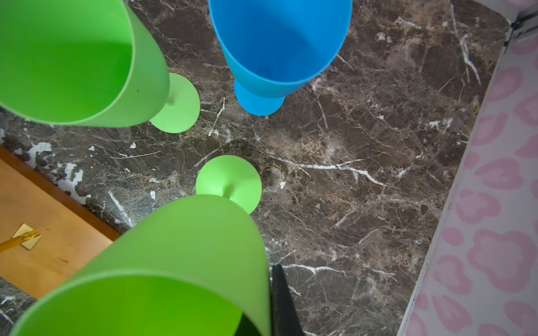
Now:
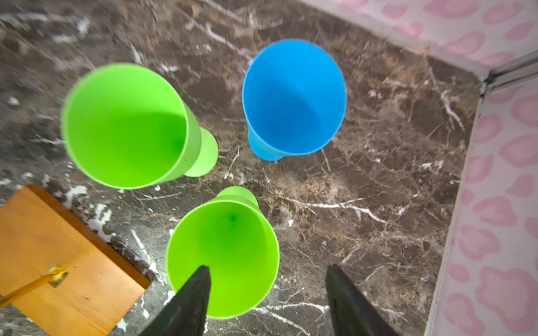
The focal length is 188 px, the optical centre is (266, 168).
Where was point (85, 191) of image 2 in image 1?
[50, 148]
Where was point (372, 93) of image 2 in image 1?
[381, 36]
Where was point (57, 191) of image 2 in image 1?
[18, 148]
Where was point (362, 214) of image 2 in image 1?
[360, 176]
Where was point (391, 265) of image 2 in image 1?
[386, 229]
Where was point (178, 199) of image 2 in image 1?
[157, 158]
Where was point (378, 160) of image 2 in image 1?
[381, 117]
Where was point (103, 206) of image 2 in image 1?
[73, 165]
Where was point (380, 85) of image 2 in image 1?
[390, 26]
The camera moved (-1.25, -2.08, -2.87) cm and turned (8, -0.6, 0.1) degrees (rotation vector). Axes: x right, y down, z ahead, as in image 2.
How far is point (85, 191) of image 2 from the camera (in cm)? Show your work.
Same point in image 1: (50, 148)
Lens distortion: small
Corrected for the turn = (50, 148) rotated by (-8, 0.6, -0.1) degrees = (56, 175)
Parallax in x = 56 - 85 = -29 px
Pixels from centre = 56 - 266 = -210 px
Depth = (focal length * move right - pixels from centre * move ahead) / parallax = (188 * (-1.25) - (-210) * (-2.87)) / (-29) = (-235 - 602.7) / (-29) = -837.7 / (-29) = 28.9 cm
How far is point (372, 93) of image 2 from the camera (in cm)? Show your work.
Same point in image 1: (381, 36)
Lens distortion: small, but non-square pixels can throw off triangulation
Estimated depth: about 33.3 cm
